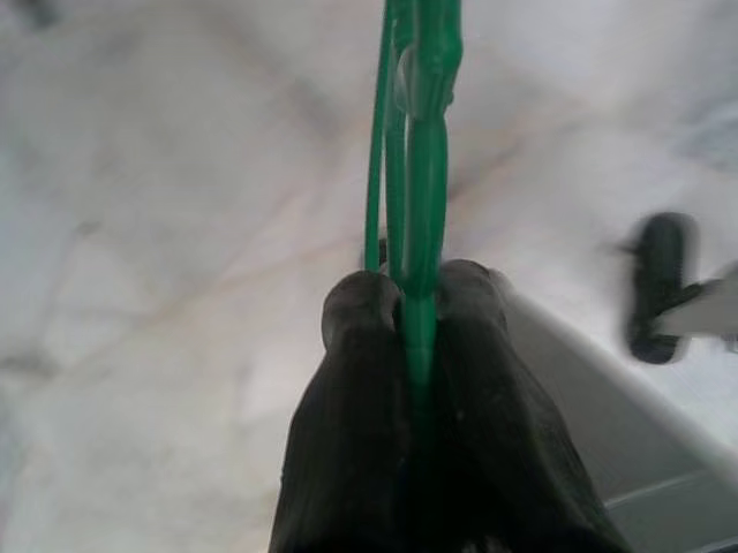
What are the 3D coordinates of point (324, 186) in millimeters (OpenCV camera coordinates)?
(-58, -121, 590)

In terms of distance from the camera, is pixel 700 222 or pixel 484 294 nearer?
pixel 484 294

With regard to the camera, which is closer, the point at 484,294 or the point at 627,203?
the point at 484,294

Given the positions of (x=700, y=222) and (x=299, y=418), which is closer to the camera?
(x=299, y=418)

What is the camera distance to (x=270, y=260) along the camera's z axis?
0.60 metres

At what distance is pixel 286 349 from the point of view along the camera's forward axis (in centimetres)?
62.0

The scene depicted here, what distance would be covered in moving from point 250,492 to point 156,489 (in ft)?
0.46

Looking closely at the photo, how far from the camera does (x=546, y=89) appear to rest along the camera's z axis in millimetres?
579

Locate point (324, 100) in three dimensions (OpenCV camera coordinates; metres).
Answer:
(-0.057, -0.226, 0.576)

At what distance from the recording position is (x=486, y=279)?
0.08 metres

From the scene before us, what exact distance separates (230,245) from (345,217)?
0.16m

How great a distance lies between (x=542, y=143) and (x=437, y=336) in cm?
58.7

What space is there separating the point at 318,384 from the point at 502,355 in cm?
2.7

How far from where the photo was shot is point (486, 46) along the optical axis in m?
0.57

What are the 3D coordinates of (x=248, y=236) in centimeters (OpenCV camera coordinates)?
(-15.9, -5.7, 60.0)

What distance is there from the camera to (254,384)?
24.70 inches

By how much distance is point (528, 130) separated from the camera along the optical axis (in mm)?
586

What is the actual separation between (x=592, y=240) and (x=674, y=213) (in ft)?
0.37

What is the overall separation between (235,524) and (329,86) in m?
0.62

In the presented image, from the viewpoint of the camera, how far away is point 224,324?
61.7 centimetres

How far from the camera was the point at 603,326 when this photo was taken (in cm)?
61.0
